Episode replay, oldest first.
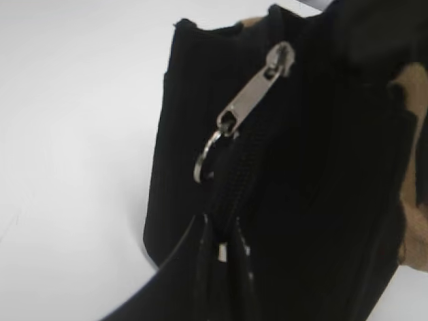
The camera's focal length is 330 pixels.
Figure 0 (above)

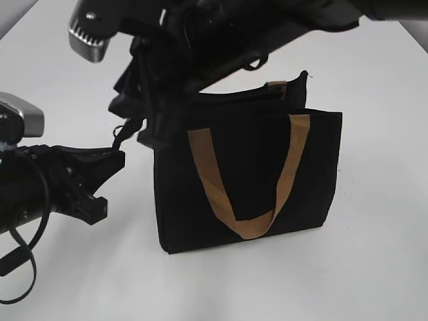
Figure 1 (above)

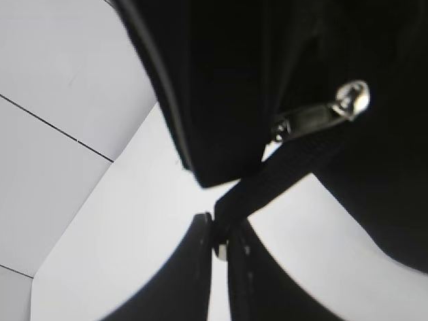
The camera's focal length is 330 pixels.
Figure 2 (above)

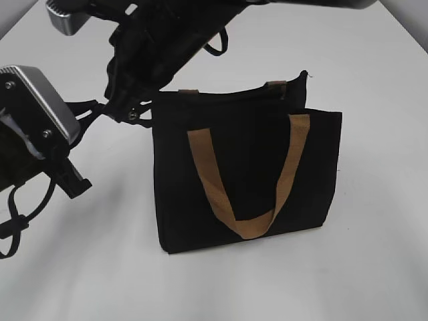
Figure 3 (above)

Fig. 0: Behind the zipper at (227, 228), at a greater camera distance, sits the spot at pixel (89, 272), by 13 cm.
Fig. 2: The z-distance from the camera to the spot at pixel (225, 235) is 11 cm.
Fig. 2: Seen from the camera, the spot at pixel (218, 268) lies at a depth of 35 cm.
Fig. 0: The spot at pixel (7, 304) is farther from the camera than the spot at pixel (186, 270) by 13 cm.
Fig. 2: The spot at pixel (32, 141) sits 71 cm from the camera.
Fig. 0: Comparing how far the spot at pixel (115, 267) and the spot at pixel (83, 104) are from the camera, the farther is the spot at pixel (83, 104).
